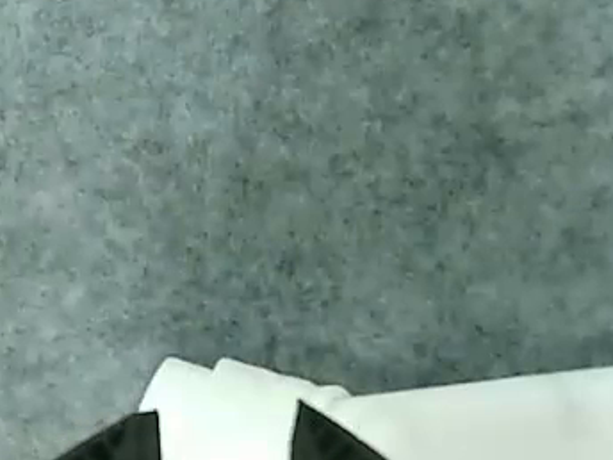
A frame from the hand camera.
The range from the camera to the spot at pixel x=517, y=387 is 6.5 in.
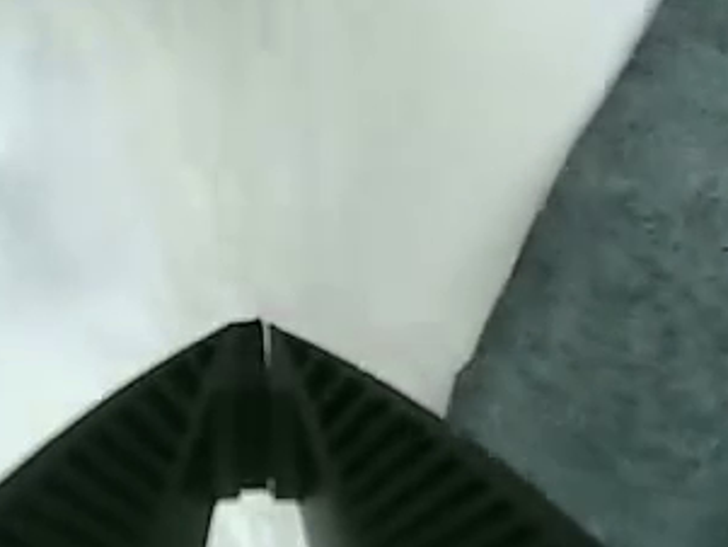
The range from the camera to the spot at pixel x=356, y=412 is 4.7 in.
